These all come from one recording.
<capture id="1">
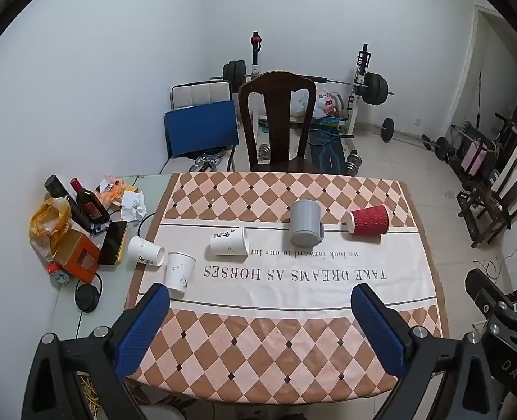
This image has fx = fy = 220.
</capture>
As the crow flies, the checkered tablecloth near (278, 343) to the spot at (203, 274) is 23.8 cm.
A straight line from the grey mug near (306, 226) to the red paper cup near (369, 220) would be 17.6 cm long.
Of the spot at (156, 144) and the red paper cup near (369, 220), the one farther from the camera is the spot at (156, 144).
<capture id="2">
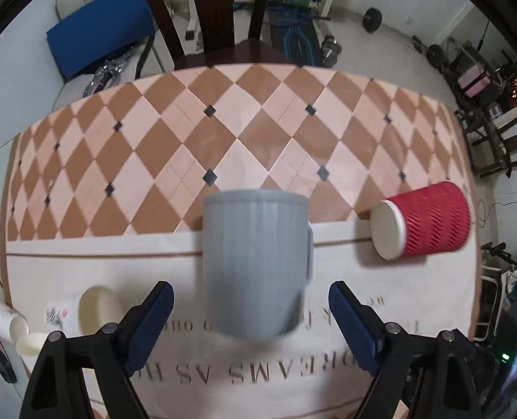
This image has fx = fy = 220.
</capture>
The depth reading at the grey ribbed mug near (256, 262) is 12.6 cm.
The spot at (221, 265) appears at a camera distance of 13.2 cm.
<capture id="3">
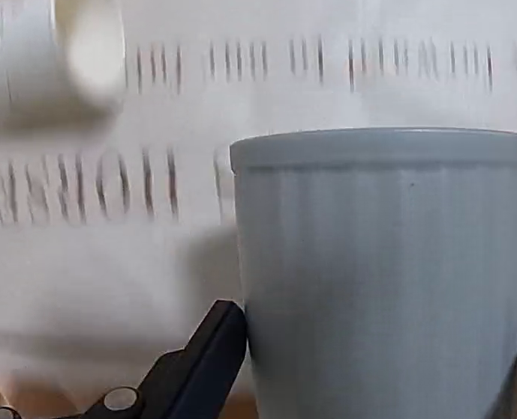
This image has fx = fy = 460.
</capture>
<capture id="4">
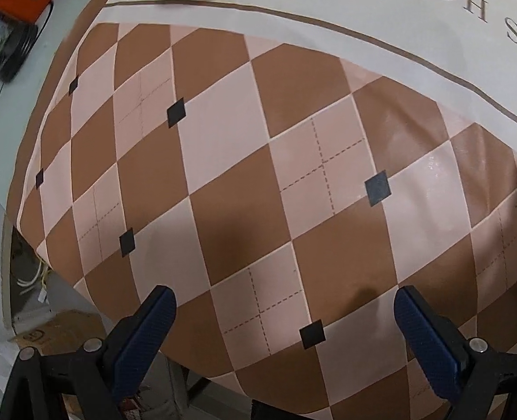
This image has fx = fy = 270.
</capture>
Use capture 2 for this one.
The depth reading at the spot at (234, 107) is 22.5 cm.
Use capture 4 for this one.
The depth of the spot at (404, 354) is 14.8 cm.
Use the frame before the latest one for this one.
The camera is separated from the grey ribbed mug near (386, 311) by 7.9 cm.
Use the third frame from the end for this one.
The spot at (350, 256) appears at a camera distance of 20.9 cm.
